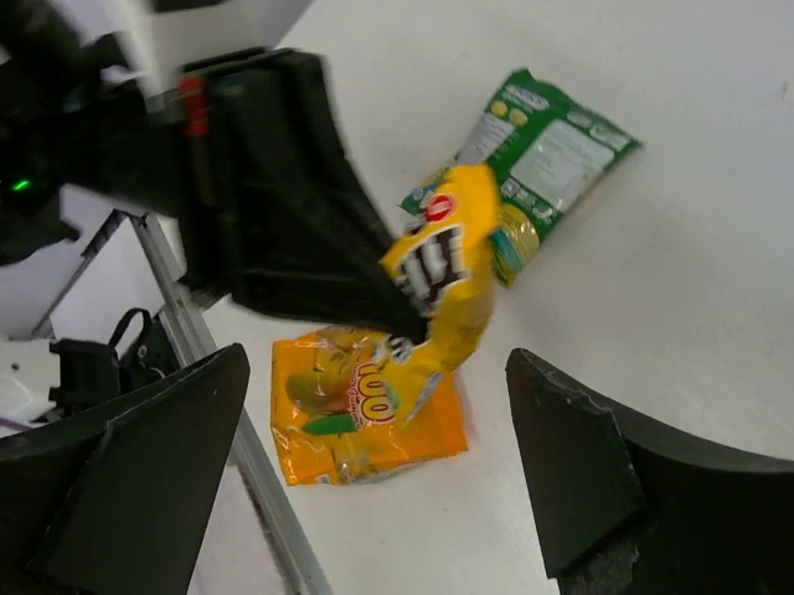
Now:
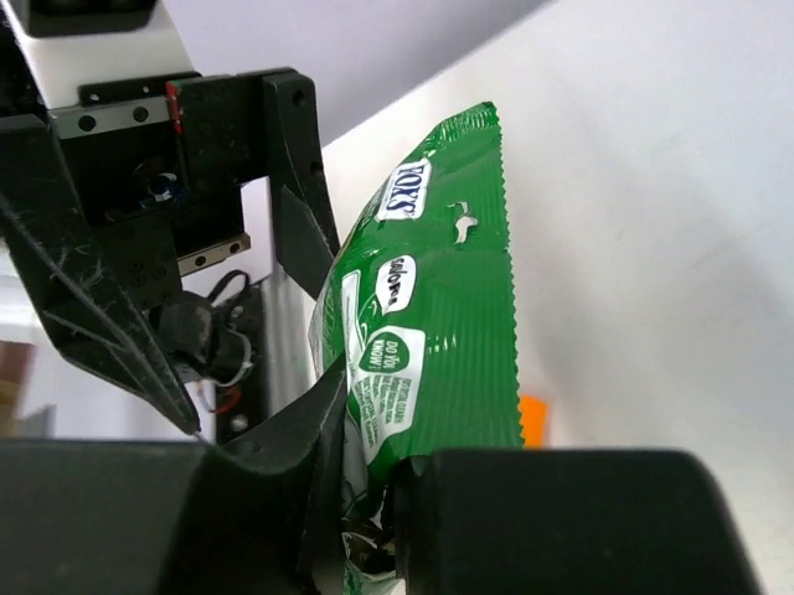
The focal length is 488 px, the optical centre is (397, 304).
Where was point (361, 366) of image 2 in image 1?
moved
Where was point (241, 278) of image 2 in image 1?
[139, 316]
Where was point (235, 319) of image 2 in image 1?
[142, 358]
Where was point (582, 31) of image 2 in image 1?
[367, 0]
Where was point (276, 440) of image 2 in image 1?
on the gripper
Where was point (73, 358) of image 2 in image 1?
moved
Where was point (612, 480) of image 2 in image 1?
on the gripper
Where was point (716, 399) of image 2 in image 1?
[560, 244]
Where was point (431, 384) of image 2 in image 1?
moved
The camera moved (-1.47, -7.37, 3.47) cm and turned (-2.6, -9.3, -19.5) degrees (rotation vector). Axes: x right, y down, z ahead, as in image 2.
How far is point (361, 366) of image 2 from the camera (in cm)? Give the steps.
In image 1: it moved, so can't triangulate
Depth by eye ≈ 10.1 cm
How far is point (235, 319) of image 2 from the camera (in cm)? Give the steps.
In image 1: (142, 358)
Lens distortion: small
With the camera's turn undone = (142, 358) rotated by (2.6, 9.3, 19.5) degrees = (235, 264)
Shift in y = 264 − 319 = -55 px
Pixels from centre = 264 − 304 = -40 px
Depth = (focal length × move down − pixels from centre × move ahead) / shift = (488 × (-7.37) − (-40) × 3.47) / (-55) = (-3596.56 − (-138.8)) / (-55) = -3457.76 / (-55) = 62.9 cm
